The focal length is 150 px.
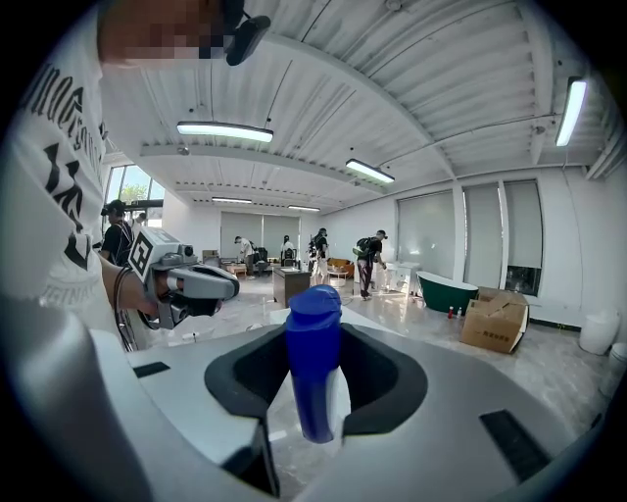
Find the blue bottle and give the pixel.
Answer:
(313, 374)

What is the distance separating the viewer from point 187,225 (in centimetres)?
428.7

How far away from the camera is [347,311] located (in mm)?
1458

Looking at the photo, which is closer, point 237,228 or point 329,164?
point 329,164

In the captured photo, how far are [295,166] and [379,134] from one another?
5.278 ft

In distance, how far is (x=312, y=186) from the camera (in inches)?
159.35

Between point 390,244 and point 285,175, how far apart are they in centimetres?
340.1

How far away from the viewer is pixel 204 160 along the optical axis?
224.6 centimetres

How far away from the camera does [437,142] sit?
1.45 meters

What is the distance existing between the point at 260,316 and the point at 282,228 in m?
3.50

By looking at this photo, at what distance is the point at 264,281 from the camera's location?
177.00 inches

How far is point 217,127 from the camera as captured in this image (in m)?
1.20

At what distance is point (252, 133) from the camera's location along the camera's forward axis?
4.660ft

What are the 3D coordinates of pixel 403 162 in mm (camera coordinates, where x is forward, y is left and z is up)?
(2468, -1727, 1792)

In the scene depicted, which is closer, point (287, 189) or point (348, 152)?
point (348, 152)

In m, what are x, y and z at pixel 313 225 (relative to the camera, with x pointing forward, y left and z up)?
(5.668, 0.126, 1.017)

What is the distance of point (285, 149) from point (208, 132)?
134.4 centimetres

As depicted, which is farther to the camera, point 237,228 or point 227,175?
point 237,228
